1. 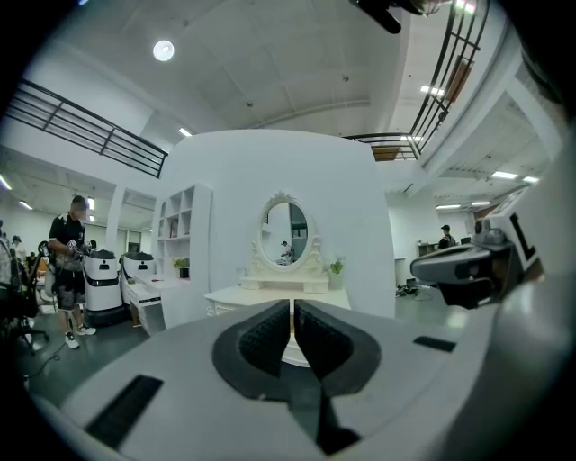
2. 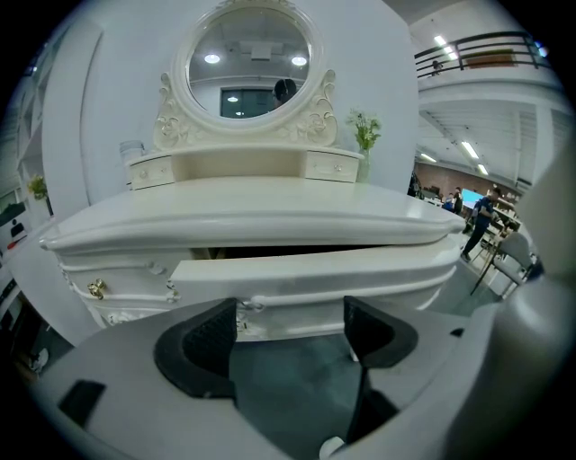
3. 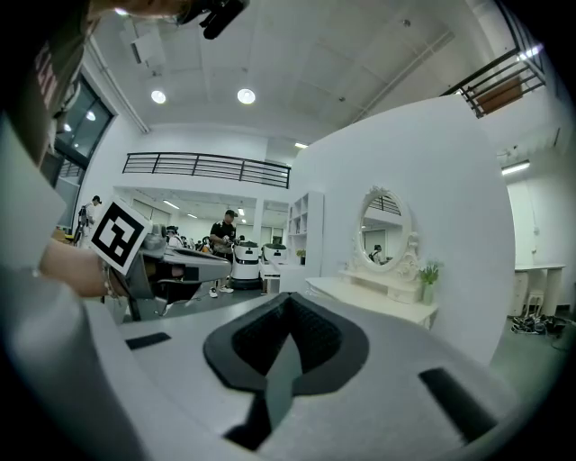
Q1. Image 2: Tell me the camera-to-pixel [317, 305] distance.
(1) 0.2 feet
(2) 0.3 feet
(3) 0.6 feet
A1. 2

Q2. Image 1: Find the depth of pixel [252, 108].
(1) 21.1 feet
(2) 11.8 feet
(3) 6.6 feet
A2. 2

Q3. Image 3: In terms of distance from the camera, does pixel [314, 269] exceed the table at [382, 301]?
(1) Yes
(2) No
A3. 1

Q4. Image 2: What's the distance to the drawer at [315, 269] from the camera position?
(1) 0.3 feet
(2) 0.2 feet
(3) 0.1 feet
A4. 1

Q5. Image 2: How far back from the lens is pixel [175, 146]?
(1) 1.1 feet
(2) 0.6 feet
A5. 1

